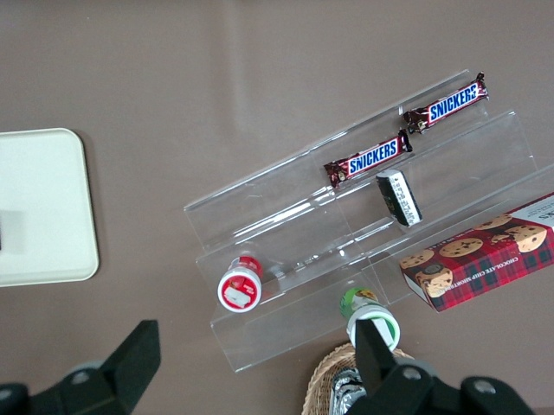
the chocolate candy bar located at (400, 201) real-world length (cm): 7.9
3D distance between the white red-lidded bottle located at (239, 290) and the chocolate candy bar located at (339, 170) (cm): 22.0
